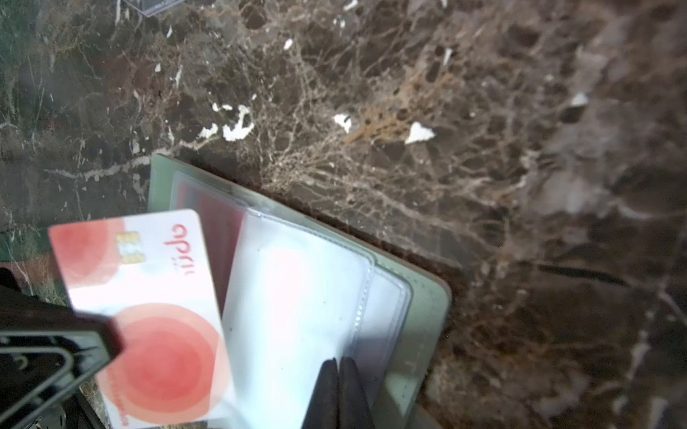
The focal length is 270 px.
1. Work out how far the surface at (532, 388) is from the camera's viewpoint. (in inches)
about 3 inches
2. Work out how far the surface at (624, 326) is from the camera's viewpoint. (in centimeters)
about 7 centimeters
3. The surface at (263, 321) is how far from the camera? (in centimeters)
about 11 centimeters
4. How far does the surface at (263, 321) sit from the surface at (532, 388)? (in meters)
about 0.09 meters
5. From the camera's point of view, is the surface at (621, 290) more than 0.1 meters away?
no
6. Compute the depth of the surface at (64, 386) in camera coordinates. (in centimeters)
about 10 centimeters
